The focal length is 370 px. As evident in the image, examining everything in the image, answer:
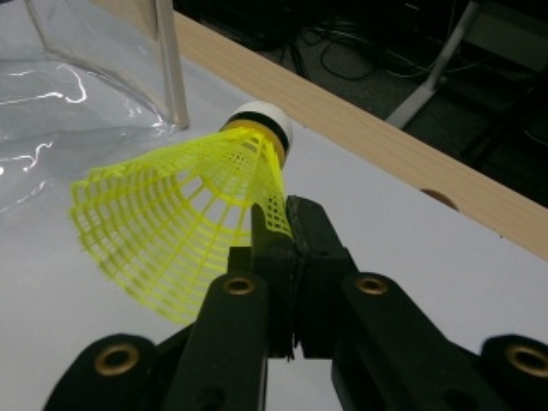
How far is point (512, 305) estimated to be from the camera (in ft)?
0.936

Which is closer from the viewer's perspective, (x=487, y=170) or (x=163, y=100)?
(x=163, y=100)

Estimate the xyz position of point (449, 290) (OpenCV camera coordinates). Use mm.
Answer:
(131, 64, 286)

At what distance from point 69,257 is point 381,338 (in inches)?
10.07

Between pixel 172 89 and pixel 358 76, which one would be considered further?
pixel 358 76

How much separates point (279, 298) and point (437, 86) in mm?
1710

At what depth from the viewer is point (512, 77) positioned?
1697 mm

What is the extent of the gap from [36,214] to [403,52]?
1814 mm

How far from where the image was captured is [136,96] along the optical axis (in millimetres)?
362

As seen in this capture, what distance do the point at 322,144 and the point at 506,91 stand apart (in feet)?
5.522

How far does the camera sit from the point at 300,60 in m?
1.611

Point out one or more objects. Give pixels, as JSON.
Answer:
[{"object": "clear plastic bag", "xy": [0, 95]}, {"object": "yellow plastic shuttlecock", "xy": [177, 213]}]

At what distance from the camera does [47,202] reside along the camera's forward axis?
28.0cm

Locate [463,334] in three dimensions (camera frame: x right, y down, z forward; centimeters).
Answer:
(13.1, 9.0, 26.6)

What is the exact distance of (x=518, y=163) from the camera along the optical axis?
4.655ft

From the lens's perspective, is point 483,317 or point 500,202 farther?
point 500,202

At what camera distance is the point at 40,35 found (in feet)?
1.268

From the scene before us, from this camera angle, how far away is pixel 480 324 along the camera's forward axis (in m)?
0.273
